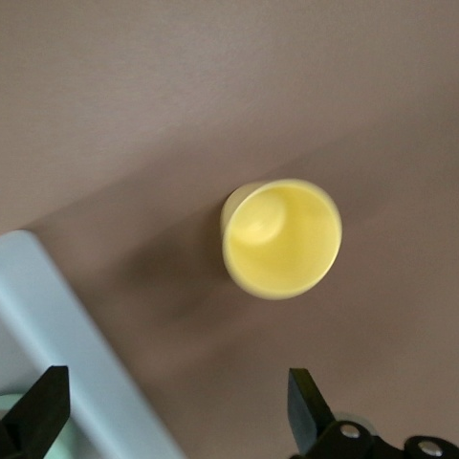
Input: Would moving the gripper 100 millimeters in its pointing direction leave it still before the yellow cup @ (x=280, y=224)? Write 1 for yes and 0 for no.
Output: 1
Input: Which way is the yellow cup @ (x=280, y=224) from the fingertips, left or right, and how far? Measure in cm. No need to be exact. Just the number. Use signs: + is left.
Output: -8
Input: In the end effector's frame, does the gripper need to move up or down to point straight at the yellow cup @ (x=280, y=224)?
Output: up
